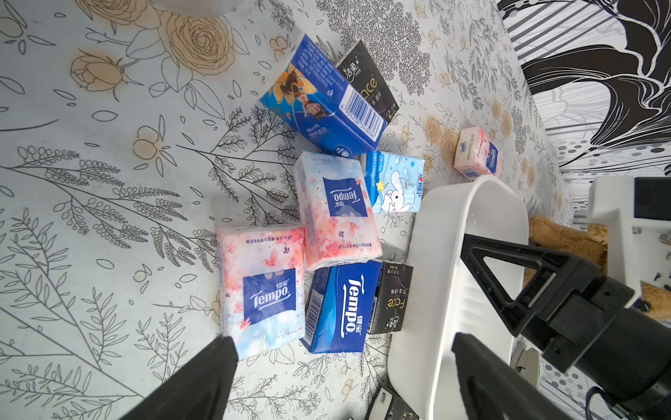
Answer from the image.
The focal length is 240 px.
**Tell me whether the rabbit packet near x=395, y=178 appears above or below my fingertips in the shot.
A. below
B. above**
B

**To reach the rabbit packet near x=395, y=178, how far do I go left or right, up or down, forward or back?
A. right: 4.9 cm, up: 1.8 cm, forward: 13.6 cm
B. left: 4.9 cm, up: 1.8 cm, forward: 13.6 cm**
A

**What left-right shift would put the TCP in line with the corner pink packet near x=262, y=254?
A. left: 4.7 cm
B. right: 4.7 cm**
A

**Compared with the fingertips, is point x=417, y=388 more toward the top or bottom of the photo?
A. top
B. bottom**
B

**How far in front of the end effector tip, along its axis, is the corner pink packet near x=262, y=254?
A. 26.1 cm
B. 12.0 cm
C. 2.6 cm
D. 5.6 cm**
D

